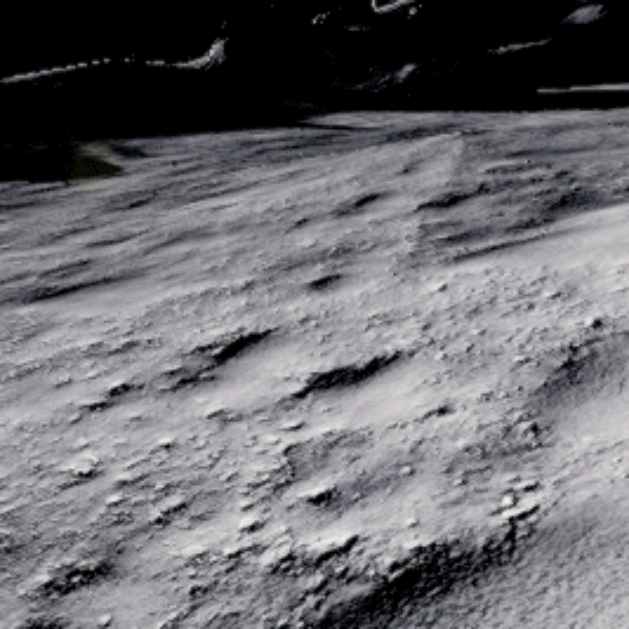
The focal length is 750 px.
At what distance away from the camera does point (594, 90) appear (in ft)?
71.0

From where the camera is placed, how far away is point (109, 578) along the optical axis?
9.22ft

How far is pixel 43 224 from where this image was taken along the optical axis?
34.9ft

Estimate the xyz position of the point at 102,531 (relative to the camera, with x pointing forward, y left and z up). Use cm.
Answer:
(312, 91, -92)

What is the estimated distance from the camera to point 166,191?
1187cm

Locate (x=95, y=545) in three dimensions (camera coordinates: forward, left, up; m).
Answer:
(3.03, 0.91, -0.95)

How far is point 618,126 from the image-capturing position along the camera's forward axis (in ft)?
35.5

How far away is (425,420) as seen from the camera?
11.7 feet

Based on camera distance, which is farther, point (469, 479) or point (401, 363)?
point (401, 363)

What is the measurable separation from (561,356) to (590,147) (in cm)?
658

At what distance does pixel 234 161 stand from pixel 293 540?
11.7 meters

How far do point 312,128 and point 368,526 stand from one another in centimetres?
1522

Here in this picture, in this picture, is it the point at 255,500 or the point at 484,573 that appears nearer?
the point at 484,573

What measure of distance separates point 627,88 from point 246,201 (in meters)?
15.2

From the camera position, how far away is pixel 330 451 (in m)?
3.46

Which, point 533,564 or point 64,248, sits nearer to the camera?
point 533,564

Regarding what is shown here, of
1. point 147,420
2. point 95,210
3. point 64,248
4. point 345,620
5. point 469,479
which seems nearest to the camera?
point 345,620

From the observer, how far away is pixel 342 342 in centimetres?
479

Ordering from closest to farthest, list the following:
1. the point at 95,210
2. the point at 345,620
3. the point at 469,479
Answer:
the point at 345,620
the point at 469,479
the point at 95,210

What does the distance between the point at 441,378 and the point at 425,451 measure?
743mm

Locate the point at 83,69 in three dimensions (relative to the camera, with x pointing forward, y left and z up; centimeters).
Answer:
(2573, 827, 871)

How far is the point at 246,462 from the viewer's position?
3503 mm

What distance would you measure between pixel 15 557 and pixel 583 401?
8.20 ft
